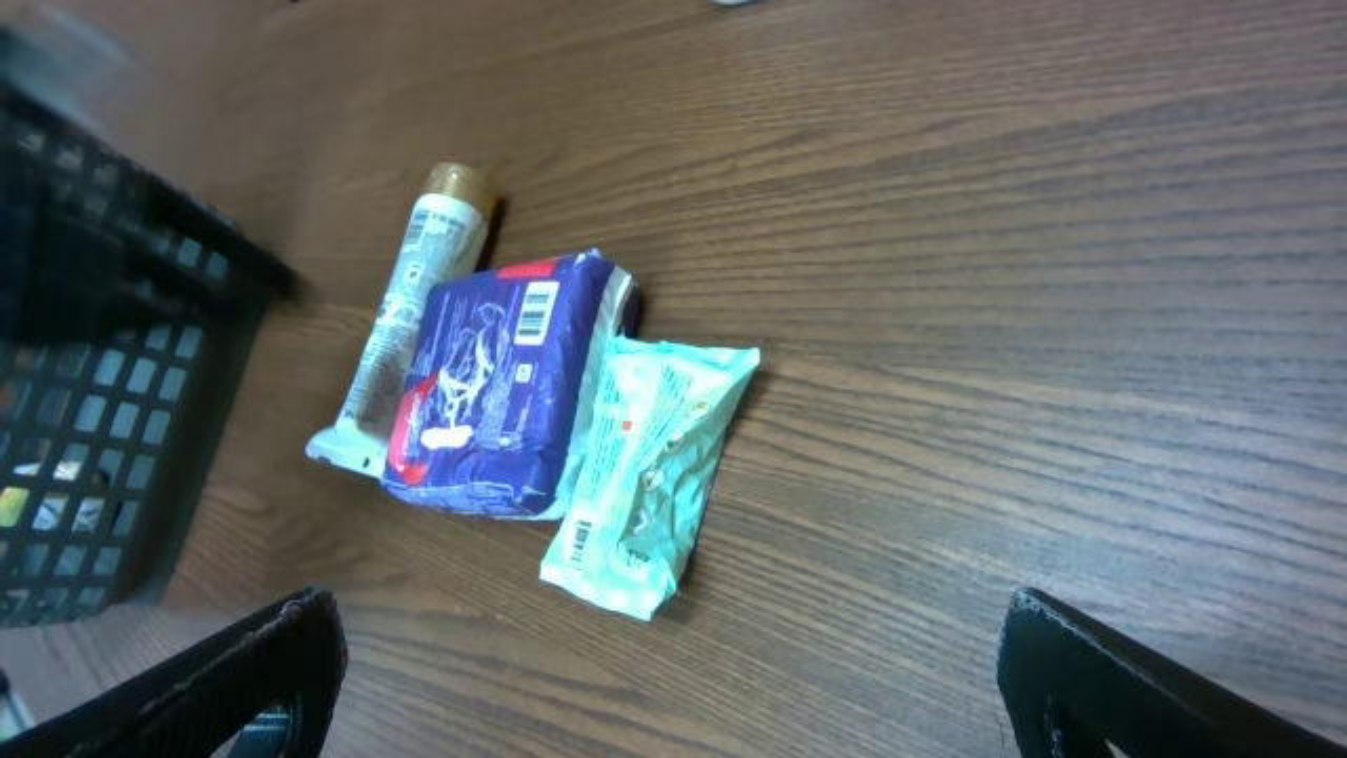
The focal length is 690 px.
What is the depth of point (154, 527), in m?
0.552
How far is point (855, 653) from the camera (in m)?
0.260
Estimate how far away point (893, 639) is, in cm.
25.5
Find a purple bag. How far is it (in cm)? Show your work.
Location: (520, 323)
Edges: (479, 514), (544, 261)
Span in pixels = sqrt((544 - 479)^2 + (514 - 261)^2) = 261 px
True span: about 12.8 cm
Distance = focal length * true span / span in pixels = 690 * 12.8 / 261 = 33.8 cm
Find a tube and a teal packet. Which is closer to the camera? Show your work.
Tube: pixel (451, 211), depth: about 41.2 cm
Teal packet: pixel (670, 386), depth: about 31.0 cm
Comparison: 31.0 < 41.2
Closer to the camera: teal packet
